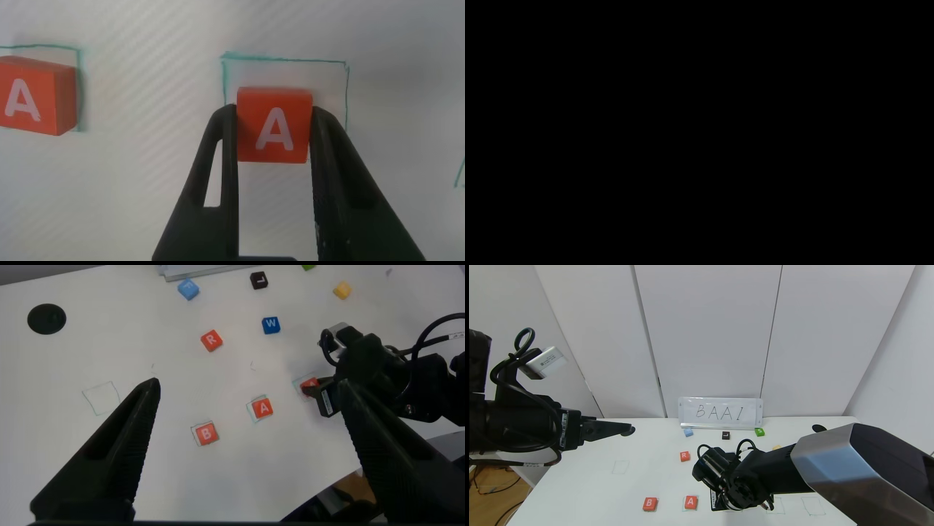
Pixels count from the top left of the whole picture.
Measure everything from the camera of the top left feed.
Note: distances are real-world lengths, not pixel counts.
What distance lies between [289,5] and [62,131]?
11.6cm

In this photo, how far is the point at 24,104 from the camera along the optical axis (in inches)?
5.07

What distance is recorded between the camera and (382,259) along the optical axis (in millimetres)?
63

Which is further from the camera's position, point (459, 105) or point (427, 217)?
point (427, 217)

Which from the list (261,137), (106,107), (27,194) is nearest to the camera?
(261,137)

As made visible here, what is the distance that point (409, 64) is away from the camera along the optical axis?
4.90 inches

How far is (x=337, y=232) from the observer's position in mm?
73

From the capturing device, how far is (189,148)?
0.147m

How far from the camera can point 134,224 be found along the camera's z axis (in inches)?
6.56

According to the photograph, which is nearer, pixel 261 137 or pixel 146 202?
pixel 261 137

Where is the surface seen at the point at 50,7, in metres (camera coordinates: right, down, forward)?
(-0.078, -0.053, 0.129)

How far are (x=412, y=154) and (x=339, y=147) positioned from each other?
0.068 m

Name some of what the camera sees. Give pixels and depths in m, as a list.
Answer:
- block (274, 125): 0.116 m

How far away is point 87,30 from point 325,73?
0.352ft

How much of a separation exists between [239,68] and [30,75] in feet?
0.288

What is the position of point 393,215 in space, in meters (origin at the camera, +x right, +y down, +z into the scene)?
(0.042, 0.022, 0.073)

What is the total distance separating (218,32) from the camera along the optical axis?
0.127 metres

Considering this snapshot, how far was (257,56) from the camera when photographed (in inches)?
5.08
